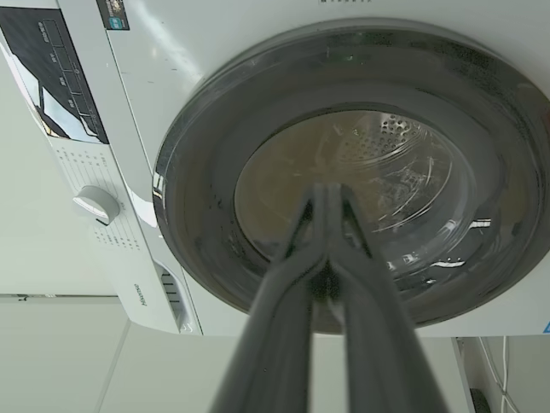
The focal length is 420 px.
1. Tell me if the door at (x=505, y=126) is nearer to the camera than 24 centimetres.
No.
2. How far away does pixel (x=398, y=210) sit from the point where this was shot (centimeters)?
~60 centimetres.
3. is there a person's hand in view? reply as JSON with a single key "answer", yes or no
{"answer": "no"}
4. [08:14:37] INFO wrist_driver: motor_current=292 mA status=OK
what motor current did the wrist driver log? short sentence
The wrist driver logged a motor current of 292 mA.
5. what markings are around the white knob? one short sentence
Rows of small grey printed text sit on both sides of the knob.
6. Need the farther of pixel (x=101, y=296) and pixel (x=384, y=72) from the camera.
Pixel (x=101, y=296).
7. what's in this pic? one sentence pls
A dark gripper is in front of a white front-loading washing machine with its round door shut, and the view is turned sideways.
